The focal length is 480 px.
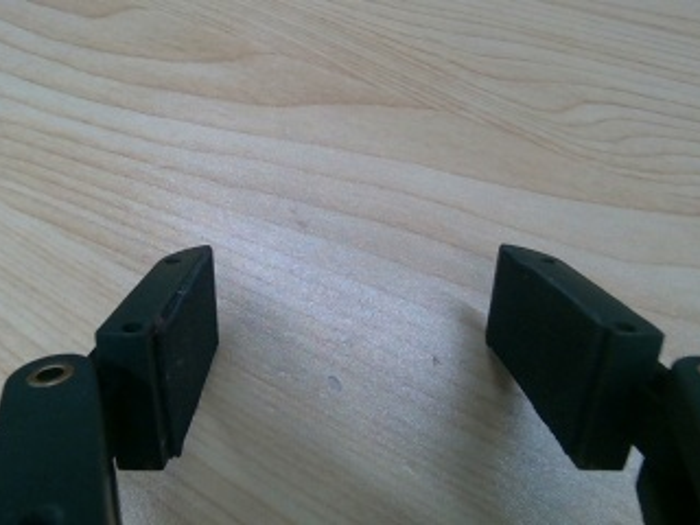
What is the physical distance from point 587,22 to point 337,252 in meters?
0.12

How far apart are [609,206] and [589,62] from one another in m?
0.06

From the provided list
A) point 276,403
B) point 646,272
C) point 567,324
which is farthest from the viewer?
point 646,272

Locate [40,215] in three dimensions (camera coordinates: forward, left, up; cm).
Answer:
(11.7, 8.1, 1.2)

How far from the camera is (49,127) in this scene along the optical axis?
0.432 feet

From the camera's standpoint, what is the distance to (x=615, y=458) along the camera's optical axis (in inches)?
2.61

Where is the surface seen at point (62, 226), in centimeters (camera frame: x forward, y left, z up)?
(11.6, 7.4, 0.9)

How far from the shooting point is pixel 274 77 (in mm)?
145

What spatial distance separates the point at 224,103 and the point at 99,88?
0.04m

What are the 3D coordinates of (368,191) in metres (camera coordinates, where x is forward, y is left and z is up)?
(0.126, -0.005, 0.019)

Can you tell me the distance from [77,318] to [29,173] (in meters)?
0.05

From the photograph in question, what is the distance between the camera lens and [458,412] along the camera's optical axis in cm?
10.0

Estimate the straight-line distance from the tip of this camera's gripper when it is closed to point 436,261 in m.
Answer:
0.02

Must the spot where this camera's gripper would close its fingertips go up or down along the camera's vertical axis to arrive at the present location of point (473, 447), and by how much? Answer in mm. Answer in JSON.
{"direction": "down", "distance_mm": 31}

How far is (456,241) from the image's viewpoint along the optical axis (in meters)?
0.12

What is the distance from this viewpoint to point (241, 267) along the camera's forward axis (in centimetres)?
11.3

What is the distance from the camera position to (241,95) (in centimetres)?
14.1

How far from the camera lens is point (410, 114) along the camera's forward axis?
140mm

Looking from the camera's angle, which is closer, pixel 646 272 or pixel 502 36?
pixel 646 272

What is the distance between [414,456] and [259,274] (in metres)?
0.05

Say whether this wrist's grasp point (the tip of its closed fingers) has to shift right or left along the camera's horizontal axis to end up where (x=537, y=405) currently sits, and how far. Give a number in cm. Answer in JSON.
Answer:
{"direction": "right", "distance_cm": 2.9}

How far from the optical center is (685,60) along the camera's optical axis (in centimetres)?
15.7

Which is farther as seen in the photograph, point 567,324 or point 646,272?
point 646,272

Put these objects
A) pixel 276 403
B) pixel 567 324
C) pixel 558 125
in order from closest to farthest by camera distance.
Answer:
pixel 567 324 → pixel 276 403 → pixel 558 125

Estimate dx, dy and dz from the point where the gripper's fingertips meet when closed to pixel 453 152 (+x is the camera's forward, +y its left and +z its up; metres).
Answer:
(0.022, -0.028, 0.037)

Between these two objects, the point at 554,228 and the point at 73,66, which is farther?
the point at 73,66

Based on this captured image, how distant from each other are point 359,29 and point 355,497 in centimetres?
14.0
